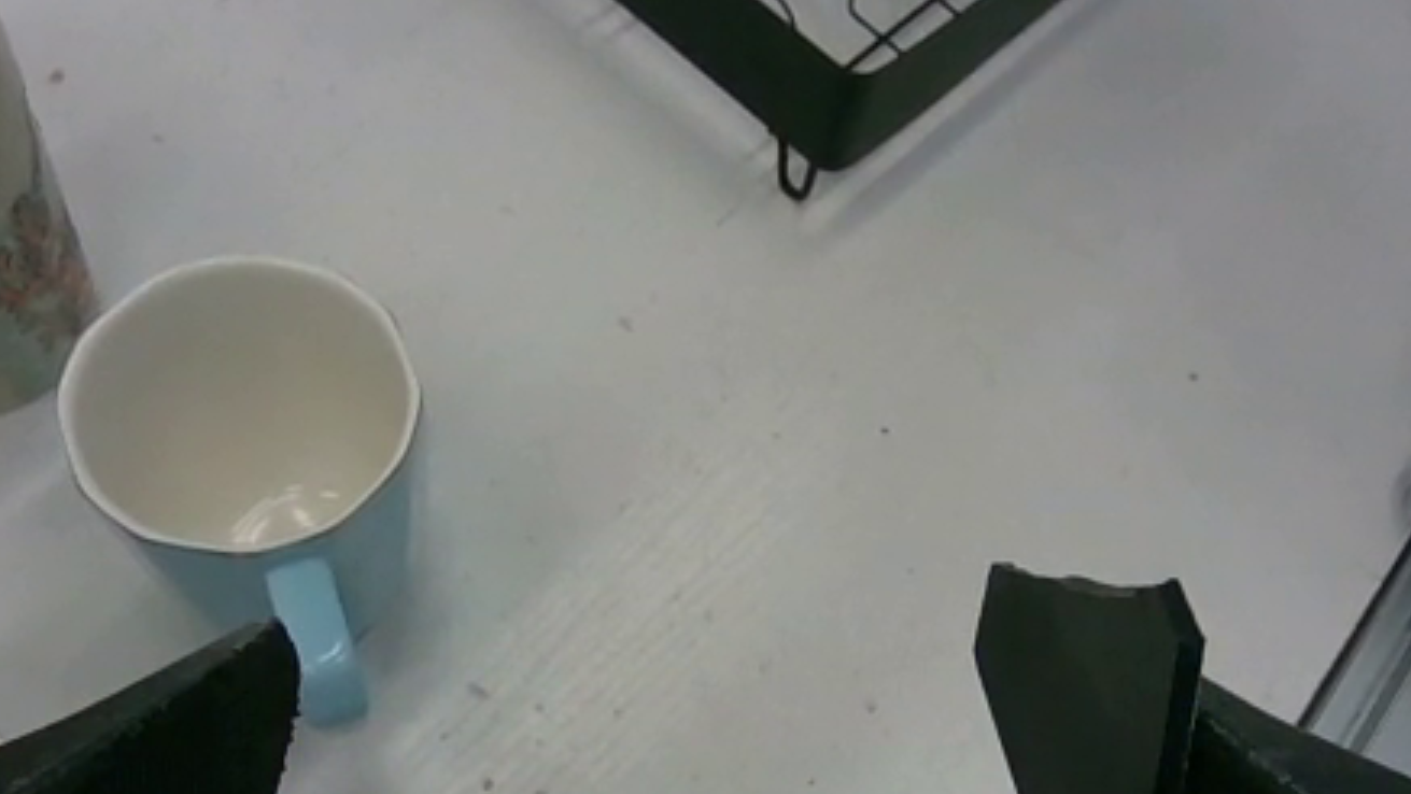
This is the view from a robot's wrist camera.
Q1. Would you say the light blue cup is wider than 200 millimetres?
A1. No.

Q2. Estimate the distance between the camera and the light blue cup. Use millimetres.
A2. 347 millimetres.

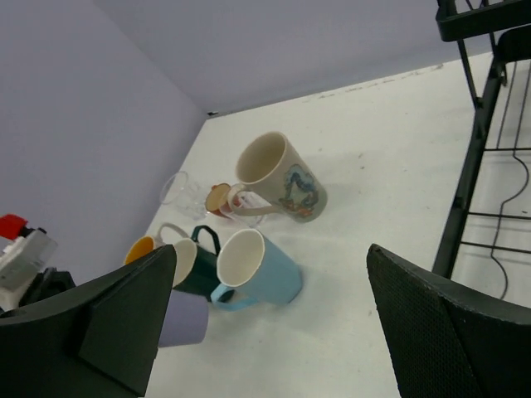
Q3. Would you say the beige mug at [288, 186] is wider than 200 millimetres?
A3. No.

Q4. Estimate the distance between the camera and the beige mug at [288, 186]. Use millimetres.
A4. 464 millimetres.

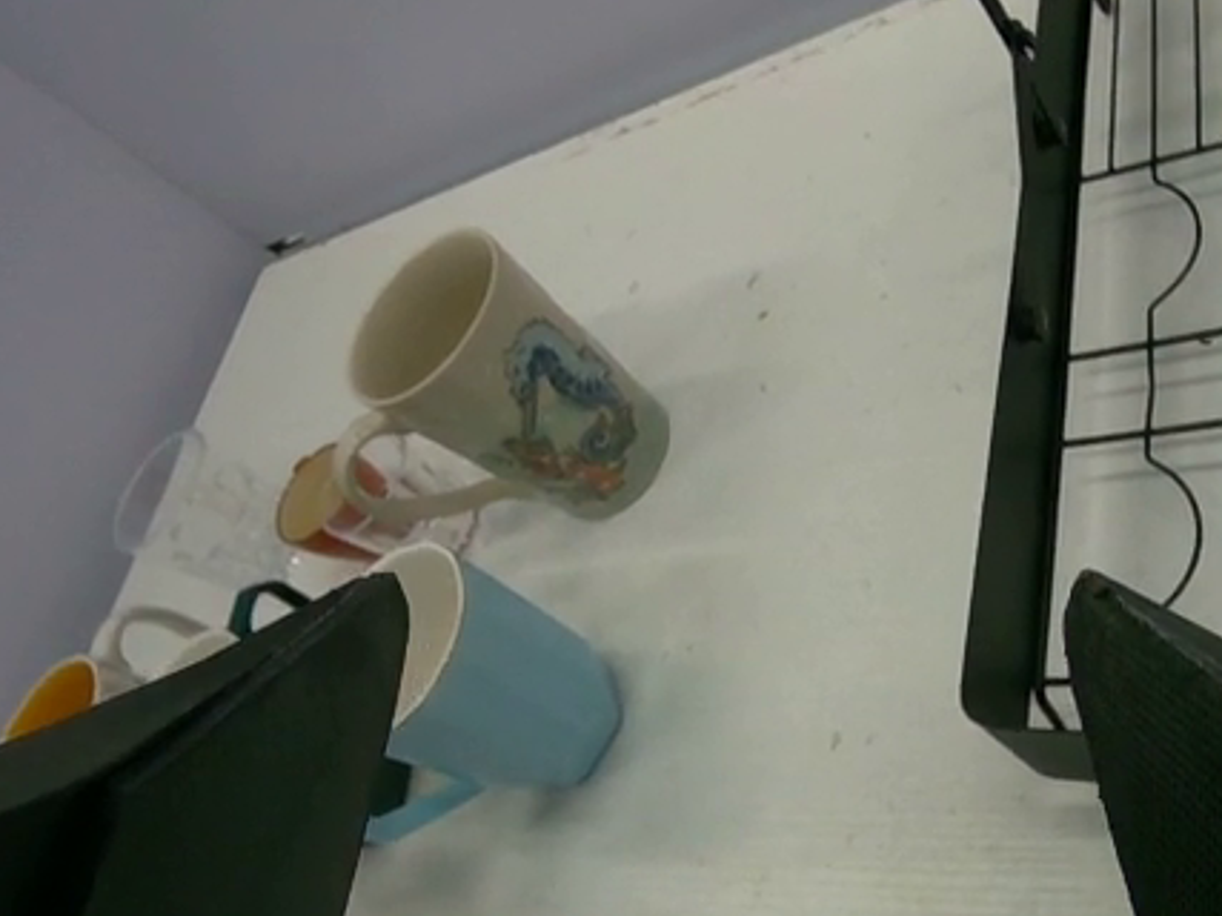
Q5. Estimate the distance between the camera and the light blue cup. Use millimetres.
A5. 438 millimetres.

